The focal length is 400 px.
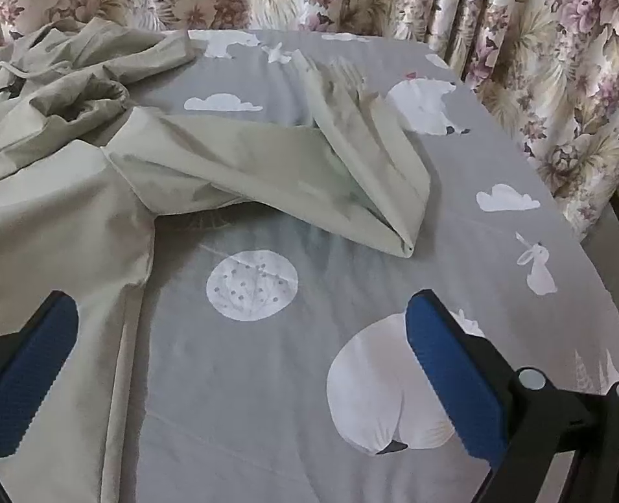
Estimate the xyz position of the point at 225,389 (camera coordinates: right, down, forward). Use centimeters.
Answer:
(-4.4, 7.9, 21.4)

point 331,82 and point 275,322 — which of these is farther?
point 331,82

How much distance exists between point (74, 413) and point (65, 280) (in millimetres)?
85

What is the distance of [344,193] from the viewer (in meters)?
0.294

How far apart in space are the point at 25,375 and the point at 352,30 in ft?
2.582

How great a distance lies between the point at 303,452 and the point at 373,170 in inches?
7.61

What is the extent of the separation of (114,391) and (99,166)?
0.134 m

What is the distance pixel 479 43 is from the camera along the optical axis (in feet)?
2.125

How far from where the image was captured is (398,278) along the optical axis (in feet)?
0.919

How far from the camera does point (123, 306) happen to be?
8.63 inches

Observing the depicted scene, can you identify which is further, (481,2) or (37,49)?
(481,2)

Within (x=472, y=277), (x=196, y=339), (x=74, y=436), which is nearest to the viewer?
(x=74, y=436)

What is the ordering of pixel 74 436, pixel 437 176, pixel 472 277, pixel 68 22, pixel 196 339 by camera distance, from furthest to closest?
pixel 68 22 > pixel 437 176 > pixel 472 277 > pixel 196 339 > pixel 74 436

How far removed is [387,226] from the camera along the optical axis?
0.273 m

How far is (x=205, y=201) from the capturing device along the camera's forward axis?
9.57 inches

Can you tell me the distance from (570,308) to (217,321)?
27.8cm

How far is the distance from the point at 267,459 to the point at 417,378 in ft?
0.328

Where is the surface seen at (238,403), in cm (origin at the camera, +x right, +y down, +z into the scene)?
(-3.6, 8.6, 21.0)

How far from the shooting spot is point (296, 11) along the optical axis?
579 mm

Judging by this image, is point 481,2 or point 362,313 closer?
point 362,313

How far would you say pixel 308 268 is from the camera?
27.5cm

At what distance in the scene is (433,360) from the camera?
10.4 cm

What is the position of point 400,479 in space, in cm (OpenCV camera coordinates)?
(5.5, 12.8, 19.4)
